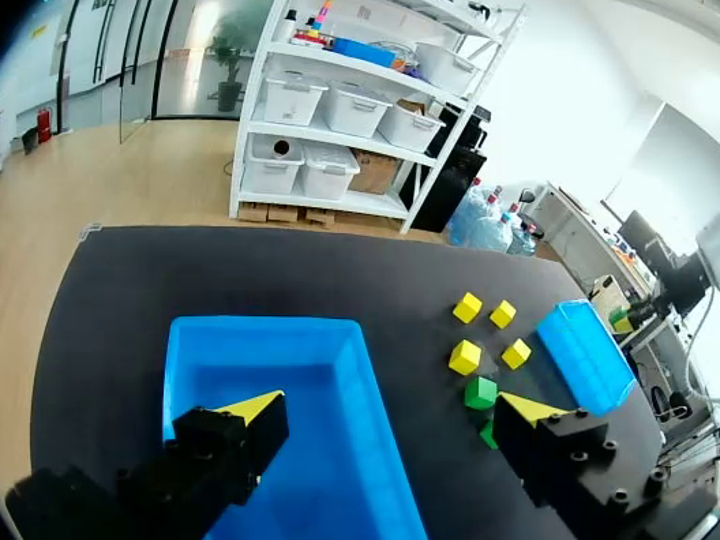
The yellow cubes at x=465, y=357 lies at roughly 0.33 metres from the camera.
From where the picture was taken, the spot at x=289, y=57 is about 1.32 metres away.
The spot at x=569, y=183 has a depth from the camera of 2.49 metres.
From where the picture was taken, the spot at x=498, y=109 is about 1.88 metres away.
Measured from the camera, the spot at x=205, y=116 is 2.34 metres away.
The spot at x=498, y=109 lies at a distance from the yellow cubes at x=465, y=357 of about 2.33 metres.
